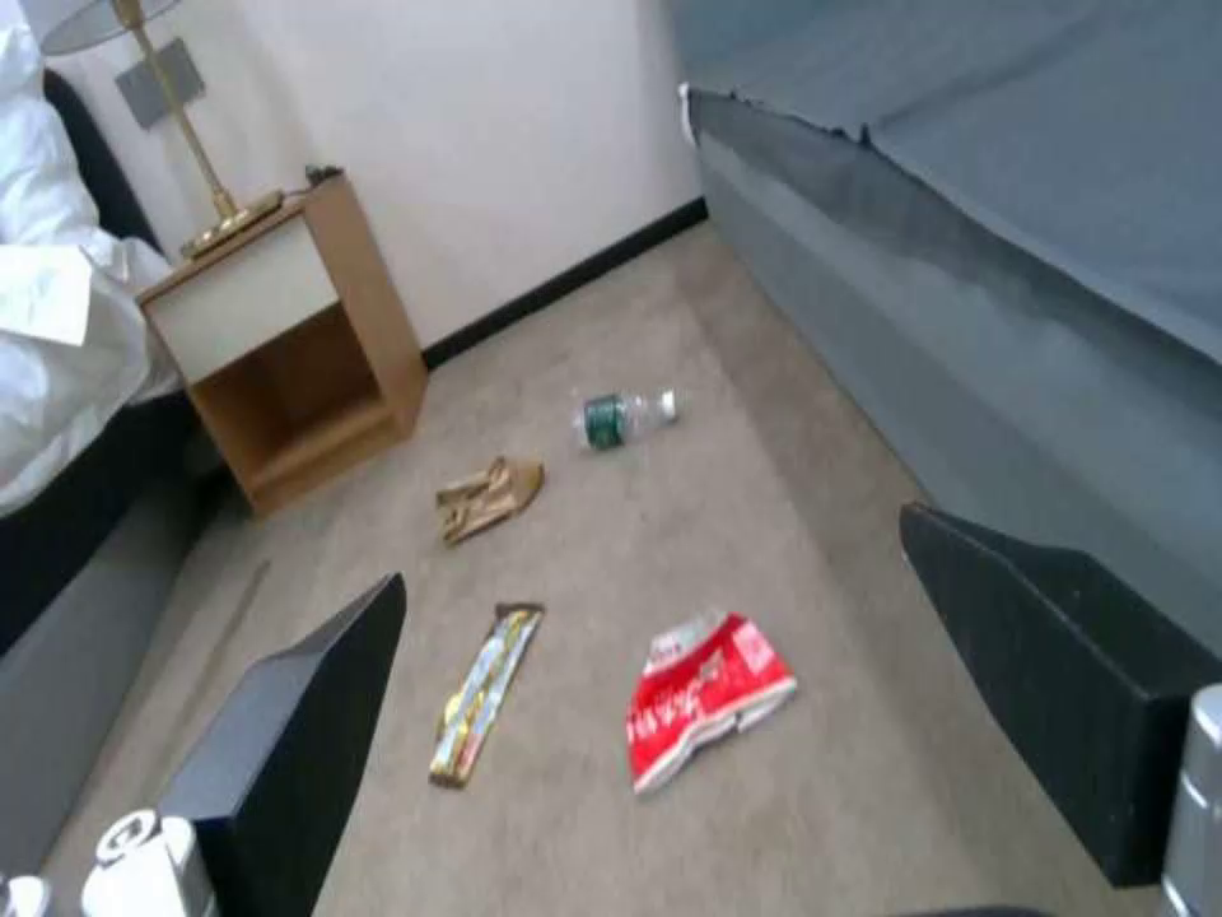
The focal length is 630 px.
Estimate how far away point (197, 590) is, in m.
1.289
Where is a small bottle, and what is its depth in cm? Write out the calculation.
Position in the image: (624, 415)
Endpoints: (576, 428), (680, 407)
Span in the image = √((680 − 576)² + (428 − 407)²) = 106 px
Physical span ≈ 16.7 cm
Distance = focal length × physical span / span in the image = 630 × 16.7 / 106 = 99.3 cm
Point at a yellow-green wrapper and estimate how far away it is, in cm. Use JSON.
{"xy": [486, 689], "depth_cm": 73.2}
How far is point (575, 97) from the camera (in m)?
1.496
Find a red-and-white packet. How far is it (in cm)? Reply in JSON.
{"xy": [704, 698], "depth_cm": 58.4}
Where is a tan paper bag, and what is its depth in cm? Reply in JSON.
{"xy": [489, 497], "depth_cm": 99.0}
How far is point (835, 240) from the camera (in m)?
0.619
